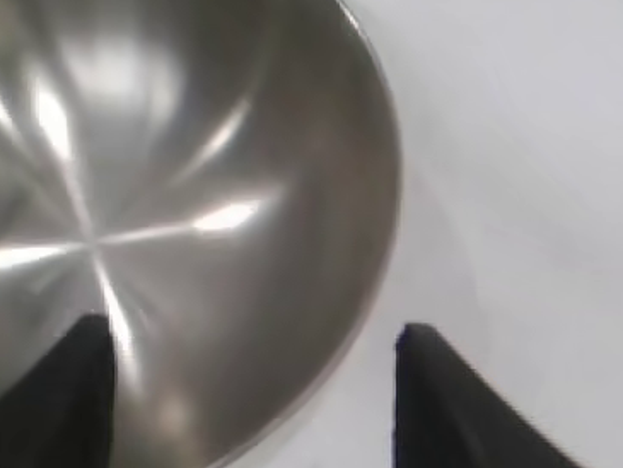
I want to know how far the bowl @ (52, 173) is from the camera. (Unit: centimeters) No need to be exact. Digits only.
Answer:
35
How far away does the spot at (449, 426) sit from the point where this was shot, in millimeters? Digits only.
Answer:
98
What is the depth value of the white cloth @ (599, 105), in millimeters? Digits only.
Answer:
402
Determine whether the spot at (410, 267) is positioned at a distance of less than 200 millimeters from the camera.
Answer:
No.
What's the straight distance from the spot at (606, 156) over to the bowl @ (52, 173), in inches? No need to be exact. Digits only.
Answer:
9
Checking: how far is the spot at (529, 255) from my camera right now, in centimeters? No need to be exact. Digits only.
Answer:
37
